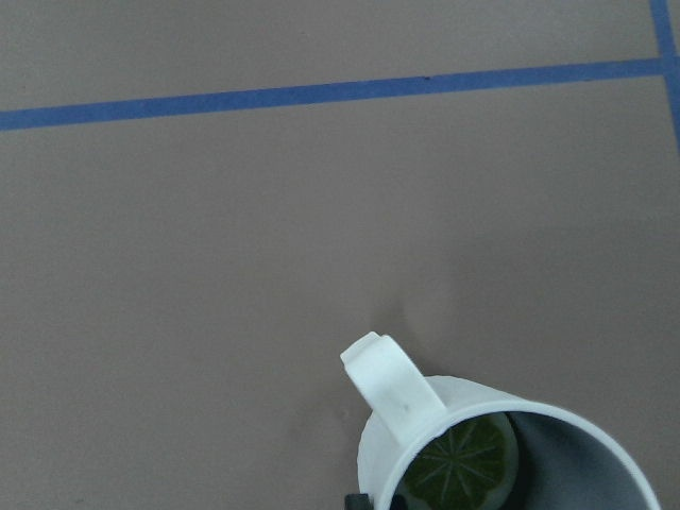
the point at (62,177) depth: 24.2 cm
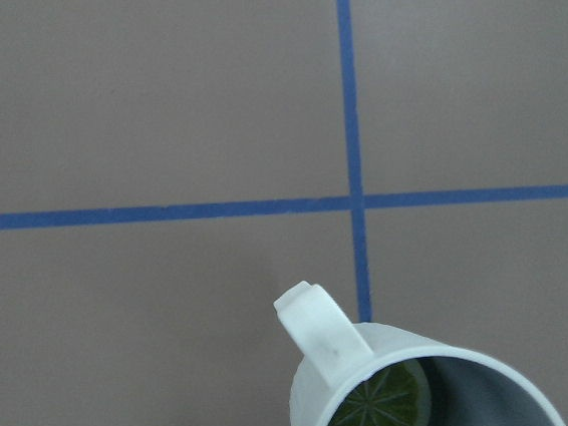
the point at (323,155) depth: 33.1 cm
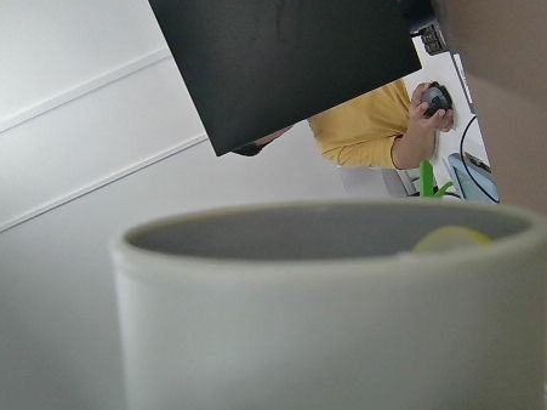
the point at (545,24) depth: 49.1 cm
